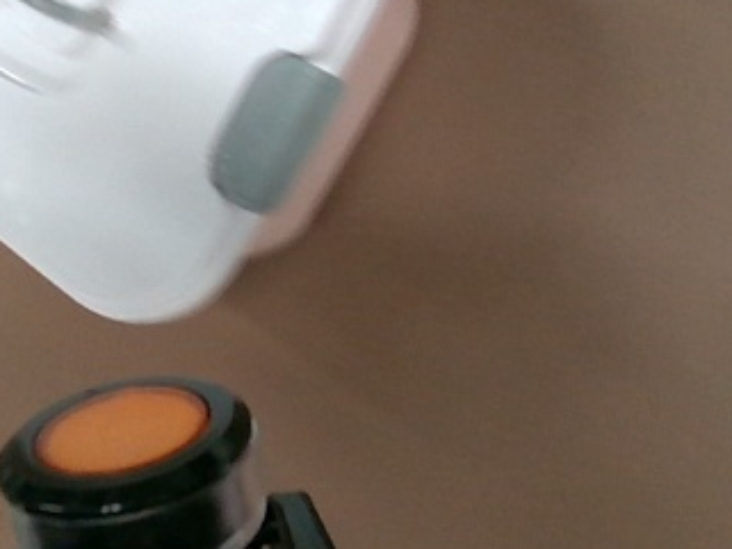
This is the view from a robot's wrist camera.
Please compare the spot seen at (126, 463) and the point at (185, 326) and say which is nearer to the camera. the spot seen at (126, 463)
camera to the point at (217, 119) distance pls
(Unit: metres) 0.366 meters
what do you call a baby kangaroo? a joey
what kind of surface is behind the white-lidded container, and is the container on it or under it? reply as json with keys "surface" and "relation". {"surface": "plain brown surface", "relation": "on"}
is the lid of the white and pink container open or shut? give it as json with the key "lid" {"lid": "shut"}
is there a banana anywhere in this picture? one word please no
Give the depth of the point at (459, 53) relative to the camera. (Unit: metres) 0.485 meters
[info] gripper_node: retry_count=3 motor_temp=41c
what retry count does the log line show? 3 retries
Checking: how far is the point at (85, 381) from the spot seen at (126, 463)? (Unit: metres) 0.499 meters
